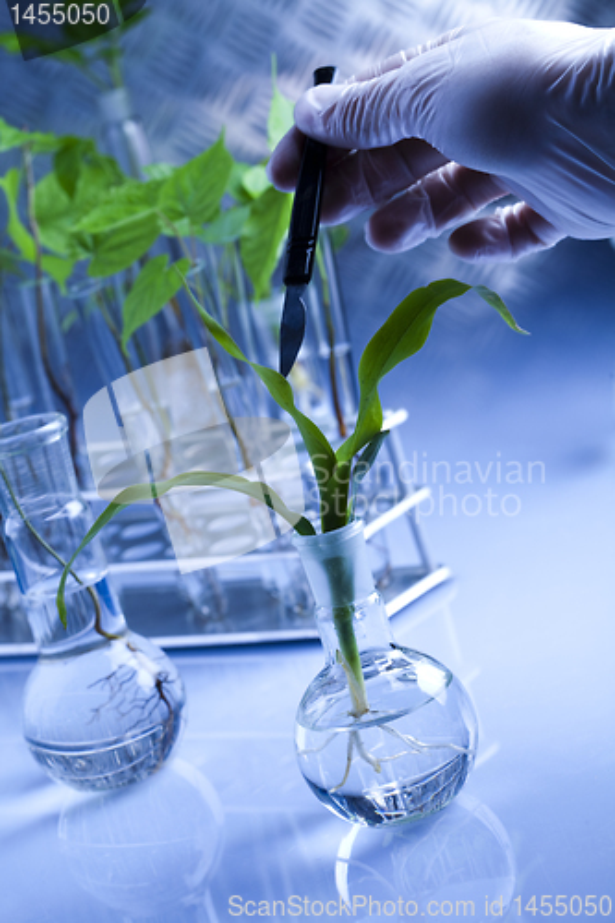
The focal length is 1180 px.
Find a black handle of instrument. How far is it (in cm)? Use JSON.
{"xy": [307, 203], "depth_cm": 60.9}
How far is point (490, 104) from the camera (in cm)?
59.8
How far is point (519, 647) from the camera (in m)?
0.688
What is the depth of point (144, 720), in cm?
62.9
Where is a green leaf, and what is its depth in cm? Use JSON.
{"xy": [167, 488], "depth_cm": 53.8}
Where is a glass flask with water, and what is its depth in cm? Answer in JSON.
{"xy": [375, 700], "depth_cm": 54.5}
